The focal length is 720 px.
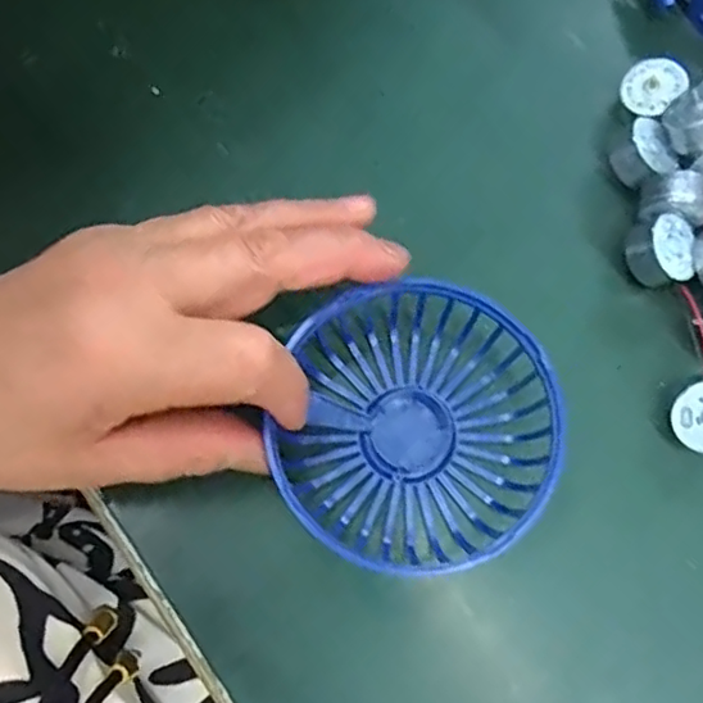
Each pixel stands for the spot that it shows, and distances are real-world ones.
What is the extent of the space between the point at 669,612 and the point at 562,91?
0.652 ft

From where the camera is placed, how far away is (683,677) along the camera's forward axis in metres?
0.240

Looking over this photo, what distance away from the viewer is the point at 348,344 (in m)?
0.250

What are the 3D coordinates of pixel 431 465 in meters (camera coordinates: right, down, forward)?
(0.028, 0.039, 0.246)

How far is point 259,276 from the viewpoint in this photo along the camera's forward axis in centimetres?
20.7

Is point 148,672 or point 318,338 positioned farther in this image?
point 148,672

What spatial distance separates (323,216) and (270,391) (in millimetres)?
63

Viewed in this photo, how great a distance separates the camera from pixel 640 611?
248mm

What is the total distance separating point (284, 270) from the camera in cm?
20.8

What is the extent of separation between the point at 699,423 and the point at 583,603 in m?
0.075

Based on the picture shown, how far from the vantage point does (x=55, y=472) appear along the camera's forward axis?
209 mm

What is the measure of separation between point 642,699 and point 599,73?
23.3 cm

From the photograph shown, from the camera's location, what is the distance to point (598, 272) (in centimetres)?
26.7

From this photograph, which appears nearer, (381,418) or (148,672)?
(381,418)

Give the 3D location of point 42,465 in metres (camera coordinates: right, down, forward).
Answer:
(-0.089, 0.033, 0.206)

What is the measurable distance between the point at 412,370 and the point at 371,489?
44 millimetres

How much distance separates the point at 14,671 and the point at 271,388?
12.6cm

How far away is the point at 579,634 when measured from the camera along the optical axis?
0.251m

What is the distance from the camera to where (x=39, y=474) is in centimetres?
20.9

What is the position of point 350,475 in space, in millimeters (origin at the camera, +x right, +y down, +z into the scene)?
(0, 42, 245)
